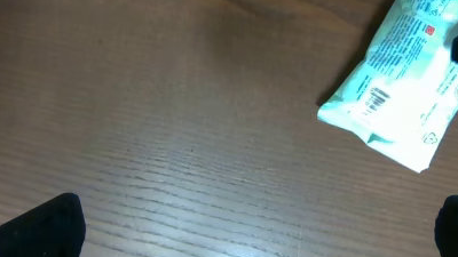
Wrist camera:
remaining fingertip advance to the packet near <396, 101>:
139 millimeters.
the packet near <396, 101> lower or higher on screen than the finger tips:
Higher.
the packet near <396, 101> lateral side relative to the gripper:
Right.
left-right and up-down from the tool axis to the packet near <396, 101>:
Right: 90 millimeters / down: 42 millimeters.
